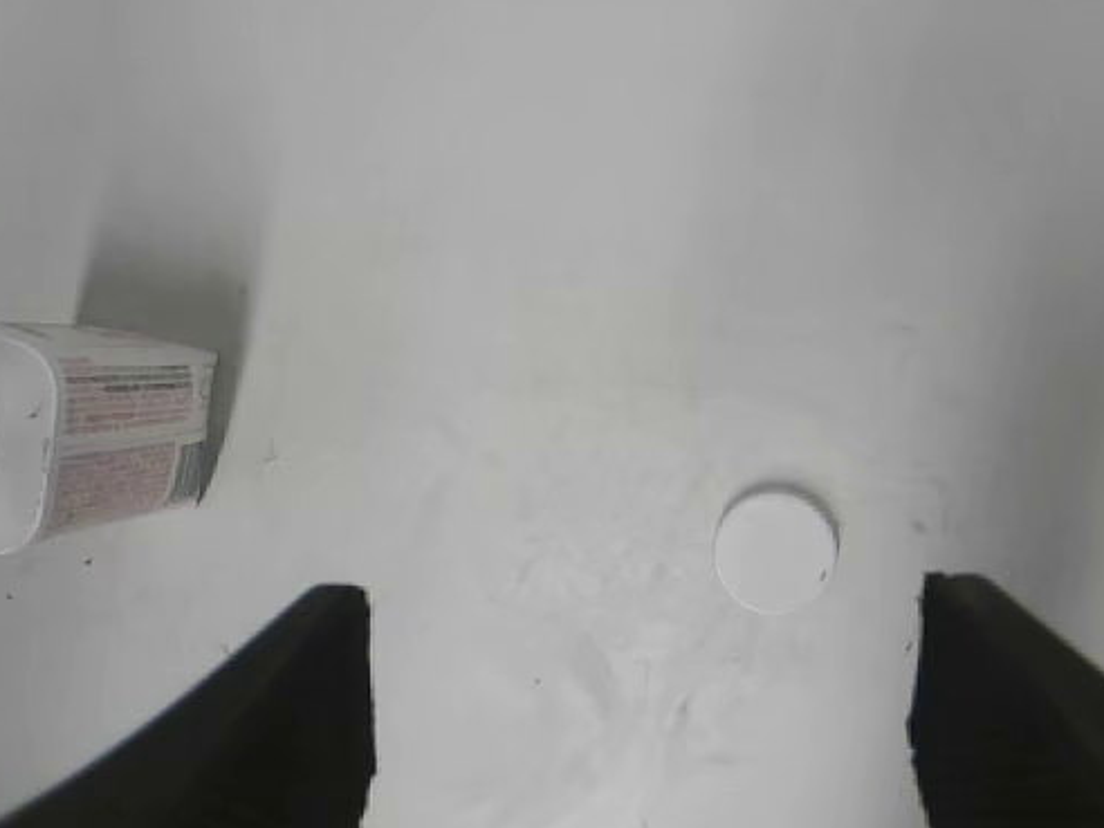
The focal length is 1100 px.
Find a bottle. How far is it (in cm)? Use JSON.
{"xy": [63, 427], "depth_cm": 28.8}
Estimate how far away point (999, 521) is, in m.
0.347
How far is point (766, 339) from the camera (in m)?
0.352
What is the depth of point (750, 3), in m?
0.345
